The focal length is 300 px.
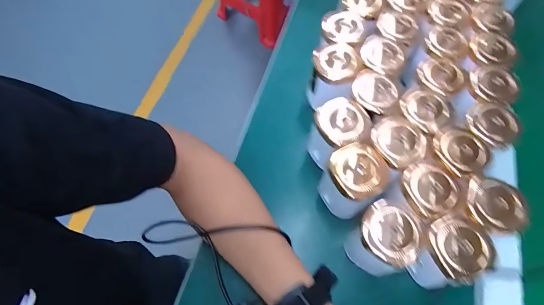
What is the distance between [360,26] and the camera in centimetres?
39.1

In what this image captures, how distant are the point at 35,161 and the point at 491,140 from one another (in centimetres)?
45.2

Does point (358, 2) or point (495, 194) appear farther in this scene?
point (358, 2)

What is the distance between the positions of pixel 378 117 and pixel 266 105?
17.0cm

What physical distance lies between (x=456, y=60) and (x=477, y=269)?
0.256 metres

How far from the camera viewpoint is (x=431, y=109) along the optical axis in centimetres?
34.7

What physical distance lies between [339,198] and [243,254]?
12.4cm

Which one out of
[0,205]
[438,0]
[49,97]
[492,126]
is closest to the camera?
[49,97]

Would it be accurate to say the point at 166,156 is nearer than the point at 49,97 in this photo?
No

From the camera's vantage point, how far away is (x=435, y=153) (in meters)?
0.319

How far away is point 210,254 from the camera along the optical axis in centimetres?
31.8

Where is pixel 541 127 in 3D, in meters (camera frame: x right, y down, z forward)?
(0.678, -0.063, 0.744)

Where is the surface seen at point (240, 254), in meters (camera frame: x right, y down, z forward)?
(-0.030, 0.097, 0.288)

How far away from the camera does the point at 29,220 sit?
0.309m

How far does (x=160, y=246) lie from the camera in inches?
13.18

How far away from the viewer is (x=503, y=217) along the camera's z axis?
276mm

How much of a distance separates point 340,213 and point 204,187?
15.4 centimetres

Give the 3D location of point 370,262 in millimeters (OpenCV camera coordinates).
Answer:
(102, 114, 308)

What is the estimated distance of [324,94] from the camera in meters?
0.387

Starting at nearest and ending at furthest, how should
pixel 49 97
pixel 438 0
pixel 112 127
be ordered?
pixel 49 97
pixel 112 127
pixel 438 0

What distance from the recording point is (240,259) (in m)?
0.289

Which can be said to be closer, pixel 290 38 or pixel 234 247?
pixel 234 247

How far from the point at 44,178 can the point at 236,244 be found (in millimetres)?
189
